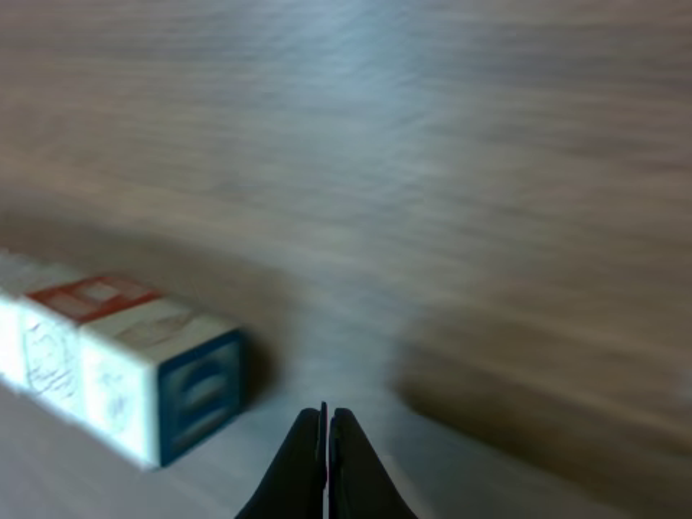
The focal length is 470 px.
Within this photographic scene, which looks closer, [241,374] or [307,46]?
[307,46]

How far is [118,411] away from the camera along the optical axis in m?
0.110

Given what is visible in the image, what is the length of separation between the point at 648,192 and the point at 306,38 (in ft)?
0.230

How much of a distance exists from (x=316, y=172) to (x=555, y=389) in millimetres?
64

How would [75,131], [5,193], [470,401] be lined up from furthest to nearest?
[5,193]
[75,131]
[470,401]

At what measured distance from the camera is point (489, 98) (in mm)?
82

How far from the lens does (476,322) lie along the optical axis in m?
0.092

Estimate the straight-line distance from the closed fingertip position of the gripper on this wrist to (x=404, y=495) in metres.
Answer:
0.030

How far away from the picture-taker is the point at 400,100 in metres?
0.090

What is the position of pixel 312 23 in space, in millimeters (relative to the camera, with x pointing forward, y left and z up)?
(96, 7, 49)

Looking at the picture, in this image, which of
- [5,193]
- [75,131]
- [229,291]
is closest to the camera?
[229,291]

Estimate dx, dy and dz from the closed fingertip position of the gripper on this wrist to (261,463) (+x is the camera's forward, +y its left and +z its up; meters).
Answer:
(0.038, 0.020, -0.024)

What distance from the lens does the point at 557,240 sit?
0.081 meters

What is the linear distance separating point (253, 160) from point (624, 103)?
76 mm

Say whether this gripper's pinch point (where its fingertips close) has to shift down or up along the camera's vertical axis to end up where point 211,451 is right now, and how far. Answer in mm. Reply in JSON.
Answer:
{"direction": "down", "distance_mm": 25}

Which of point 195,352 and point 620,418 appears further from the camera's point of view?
point 195,352

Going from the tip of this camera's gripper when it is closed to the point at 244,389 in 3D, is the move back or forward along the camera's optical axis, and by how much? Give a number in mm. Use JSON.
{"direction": "forward", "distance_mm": 34}

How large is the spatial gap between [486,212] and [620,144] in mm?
23

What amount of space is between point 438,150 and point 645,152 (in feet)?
0.107

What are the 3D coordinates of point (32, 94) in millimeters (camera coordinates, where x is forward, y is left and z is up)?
(155, 108, 57)

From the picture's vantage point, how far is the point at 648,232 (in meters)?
0.074

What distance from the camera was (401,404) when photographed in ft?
0.342

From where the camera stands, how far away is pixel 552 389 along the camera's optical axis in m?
0.087

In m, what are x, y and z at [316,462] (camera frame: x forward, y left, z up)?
(0.069, 0.004, -0.030)

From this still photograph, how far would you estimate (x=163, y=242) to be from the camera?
0.135 m

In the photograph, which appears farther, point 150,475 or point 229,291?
point 150,475

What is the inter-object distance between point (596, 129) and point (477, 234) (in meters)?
0.025
